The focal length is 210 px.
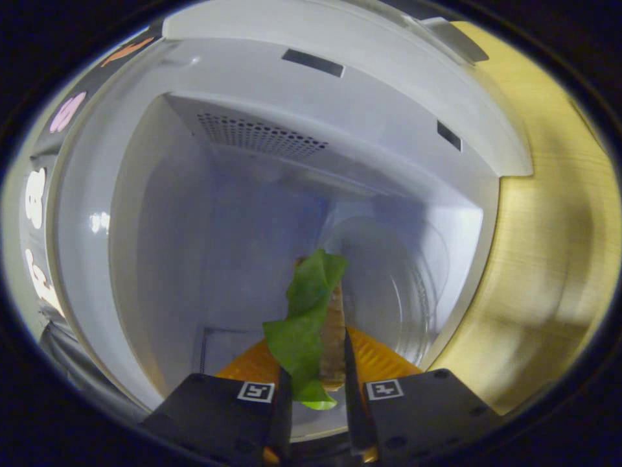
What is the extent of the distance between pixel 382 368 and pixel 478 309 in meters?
0.12

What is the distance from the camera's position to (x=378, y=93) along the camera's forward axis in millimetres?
69

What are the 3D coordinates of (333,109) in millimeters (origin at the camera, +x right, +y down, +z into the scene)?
(8, -54, 67)

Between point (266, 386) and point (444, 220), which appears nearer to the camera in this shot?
point (266, 386)

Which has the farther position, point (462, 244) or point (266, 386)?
point (462, 244)

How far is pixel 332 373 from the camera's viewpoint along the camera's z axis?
0.08 meters

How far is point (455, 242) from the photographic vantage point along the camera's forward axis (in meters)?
0.12

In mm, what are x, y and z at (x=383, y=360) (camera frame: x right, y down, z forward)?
(37, 73, 82)

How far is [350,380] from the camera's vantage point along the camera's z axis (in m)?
0.07

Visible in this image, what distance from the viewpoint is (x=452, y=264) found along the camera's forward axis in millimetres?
124

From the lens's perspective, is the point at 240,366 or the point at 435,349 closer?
the point at 240,366

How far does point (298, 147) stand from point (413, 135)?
6.1cm

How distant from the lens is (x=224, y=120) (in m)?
0.08

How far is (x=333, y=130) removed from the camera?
7.1 cm

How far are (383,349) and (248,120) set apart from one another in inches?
5.80

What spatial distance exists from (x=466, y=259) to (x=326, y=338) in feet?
0.36

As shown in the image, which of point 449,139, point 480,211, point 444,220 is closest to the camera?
point 449,139

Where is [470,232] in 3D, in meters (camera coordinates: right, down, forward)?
(0.112, -0.001, 0.114)

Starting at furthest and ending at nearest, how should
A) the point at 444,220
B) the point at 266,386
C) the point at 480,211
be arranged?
the point at 444,220, the point at 480,211, the point at 266,386

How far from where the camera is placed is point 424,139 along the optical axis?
8.1 centimetres

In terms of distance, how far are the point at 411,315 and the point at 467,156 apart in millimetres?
140

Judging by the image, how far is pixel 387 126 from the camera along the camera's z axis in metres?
0.07

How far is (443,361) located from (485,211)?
0.534ft
